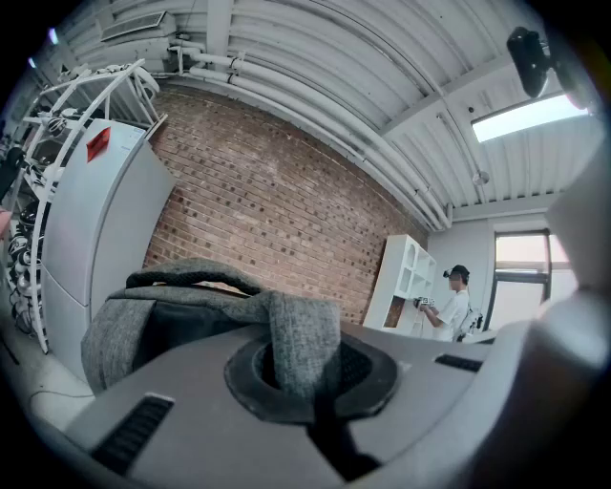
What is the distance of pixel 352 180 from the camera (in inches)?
58.06

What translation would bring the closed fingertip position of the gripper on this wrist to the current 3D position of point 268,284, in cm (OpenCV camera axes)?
(-29.8, 26.3, 101.6)

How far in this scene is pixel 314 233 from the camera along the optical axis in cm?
128.5

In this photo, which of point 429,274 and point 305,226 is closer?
point 305,226

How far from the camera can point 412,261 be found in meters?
1.395

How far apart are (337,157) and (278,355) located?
5.657 ft

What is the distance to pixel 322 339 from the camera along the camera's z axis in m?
0.069

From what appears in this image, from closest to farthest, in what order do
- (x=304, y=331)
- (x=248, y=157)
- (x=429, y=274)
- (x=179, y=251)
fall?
(x=304, y=331) < (x=179, y=251) < (x=248, y=157) < (x=429, y=274)

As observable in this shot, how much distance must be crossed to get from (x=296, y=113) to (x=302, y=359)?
1.588m

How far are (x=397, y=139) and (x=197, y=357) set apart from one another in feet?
6.673

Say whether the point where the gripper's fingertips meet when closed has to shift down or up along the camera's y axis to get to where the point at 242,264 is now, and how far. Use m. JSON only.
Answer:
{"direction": "down", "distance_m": 0.093}

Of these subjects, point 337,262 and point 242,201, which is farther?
point 337,262

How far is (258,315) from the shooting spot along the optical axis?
0.090 m

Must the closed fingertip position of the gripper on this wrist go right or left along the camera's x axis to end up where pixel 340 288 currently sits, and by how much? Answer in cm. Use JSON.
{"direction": "right", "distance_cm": 35.1}

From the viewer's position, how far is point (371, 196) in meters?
1.581

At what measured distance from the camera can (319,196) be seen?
1309 millimetres

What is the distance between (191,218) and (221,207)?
0.248 meters

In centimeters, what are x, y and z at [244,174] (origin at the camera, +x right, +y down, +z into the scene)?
(-48.7, -58.0, 105.8)

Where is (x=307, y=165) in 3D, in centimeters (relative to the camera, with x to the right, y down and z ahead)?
(3.2, -75.9, 126.9)

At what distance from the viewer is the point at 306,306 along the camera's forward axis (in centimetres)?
7.7

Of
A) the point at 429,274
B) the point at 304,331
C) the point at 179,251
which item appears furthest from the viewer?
the point at 429,274

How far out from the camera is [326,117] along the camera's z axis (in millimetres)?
1035

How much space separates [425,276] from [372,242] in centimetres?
92.3

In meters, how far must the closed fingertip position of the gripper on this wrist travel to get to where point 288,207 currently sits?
1.158

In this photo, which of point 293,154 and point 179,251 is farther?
point 293,154

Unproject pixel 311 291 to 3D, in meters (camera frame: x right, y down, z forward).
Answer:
(0.065, 0.424, 1.270)

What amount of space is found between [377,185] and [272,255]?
152.7 centimetres
